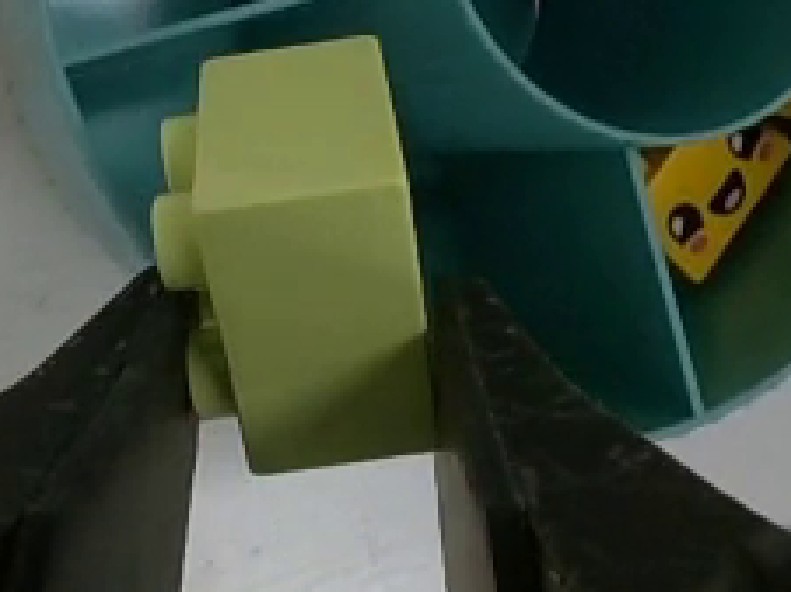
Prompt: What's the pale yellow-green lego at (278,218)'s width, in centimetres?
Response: 2.5 cm.

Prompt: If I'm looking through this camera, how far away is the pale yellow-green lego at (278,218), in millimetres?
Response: 124 mm.

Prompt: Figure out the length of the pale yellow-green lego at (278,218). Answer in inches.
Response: 1.7 in.

